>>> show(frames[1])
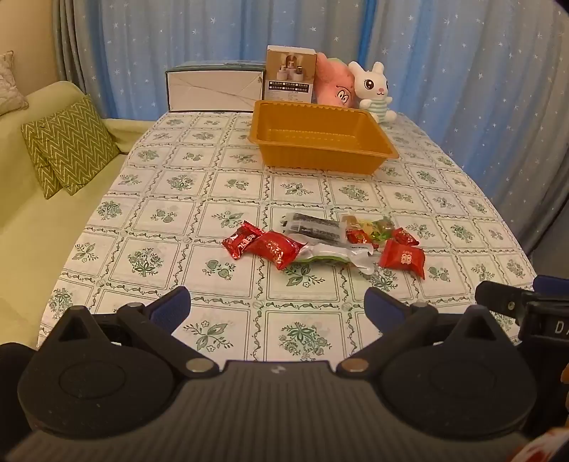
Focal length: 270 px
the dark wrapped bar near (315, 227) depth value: 35.1cm
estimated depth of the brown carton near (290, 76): 63.8cm
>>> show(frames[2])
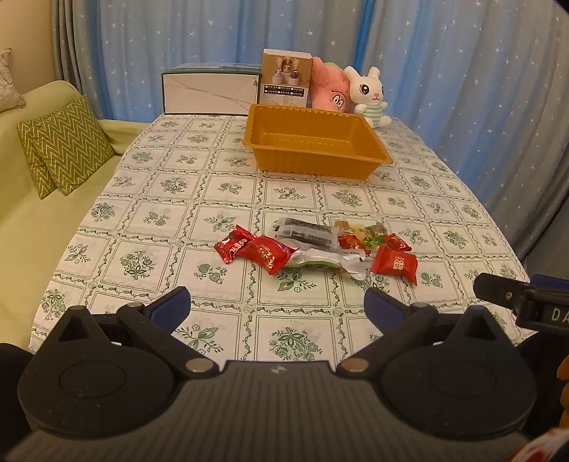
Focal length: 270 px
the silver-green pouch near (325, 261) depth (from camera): 31.4cm
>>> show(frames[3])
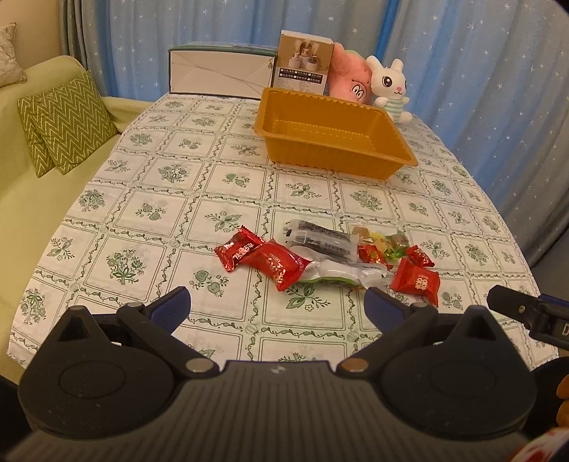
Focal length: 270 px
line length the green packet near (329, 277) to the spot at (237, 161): 25.1cm
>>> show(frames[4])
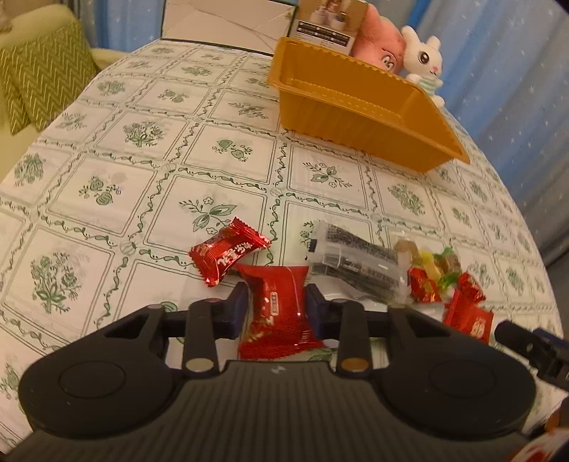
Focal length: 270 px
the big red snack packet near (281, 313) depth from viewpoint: 13.7cm
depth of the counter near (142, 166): 21.6cm
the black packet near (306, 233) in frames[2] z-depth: 35.1cm
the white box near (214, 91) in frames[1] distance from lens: 64.3cm
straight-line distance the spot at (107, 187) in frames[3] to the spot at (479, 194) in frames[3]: 74.8cm
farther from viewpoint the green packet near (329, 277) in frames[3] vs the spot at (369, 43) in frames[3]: The spot at (369, 43) in frames[3]
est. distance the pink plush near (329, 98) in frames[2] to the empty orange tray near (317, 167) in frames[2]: 32.9cm
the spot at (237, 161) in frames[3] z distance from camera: 42.3cm
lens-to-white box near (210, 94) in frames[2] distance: 64.5cm
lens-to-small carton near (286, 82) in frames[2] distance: 64.7cm
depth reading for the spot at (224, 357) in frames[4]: 14.3cm
